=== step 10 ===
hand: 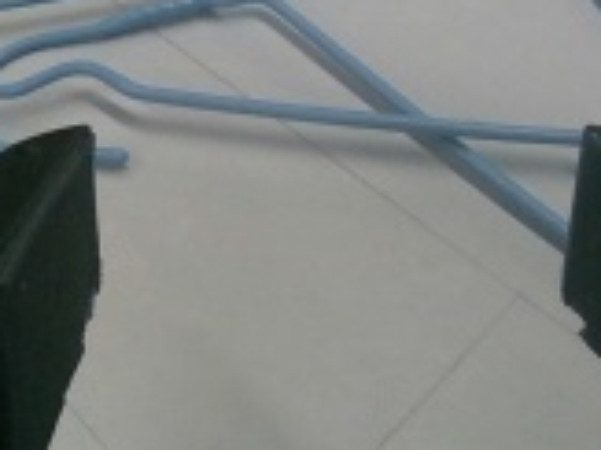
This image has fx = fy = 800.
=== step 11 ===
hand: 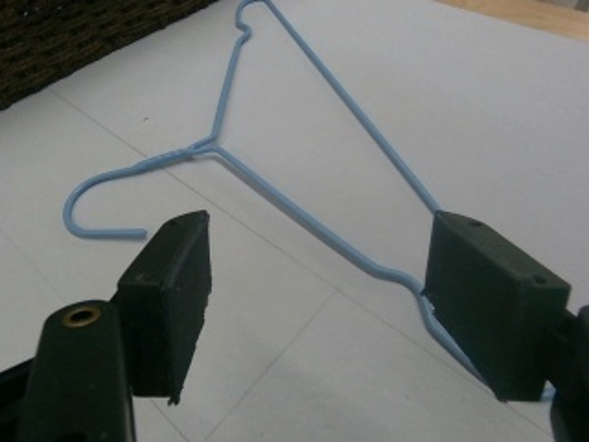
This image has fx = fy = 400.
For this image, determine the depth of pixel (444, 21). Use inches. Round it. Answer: roughly 14 in
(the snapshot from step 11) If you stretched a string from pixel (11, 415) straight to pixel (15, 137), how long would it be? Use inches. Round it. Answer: roughly 11 in
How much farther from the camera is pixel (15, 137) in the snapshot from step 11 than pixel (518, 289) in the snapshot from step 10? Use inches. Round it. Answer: 3 in
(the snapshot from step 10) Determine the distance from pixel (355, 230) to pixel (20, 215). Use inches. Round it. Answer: roughly 5 in
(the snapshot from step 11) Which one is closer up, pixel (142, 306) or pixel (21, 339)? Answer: pixel (142, 306)
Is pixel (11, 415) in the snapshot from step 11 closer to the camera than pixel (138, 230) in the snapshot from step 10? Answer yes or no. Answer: yes
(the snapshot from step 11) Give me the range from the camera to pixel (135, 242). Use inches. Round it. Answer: roughly 9 in
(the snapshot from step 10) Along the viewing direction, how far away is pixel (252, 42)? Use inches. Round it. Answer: roughly 10 in
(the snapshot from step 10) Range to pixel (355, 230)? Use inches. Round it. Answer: roughly 8 in
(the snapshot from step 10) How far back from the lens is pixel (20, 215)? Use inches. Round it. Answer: roughly 3 in
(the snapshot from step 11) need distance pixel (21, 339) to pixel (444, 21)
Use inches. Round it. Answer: roughly 15 in
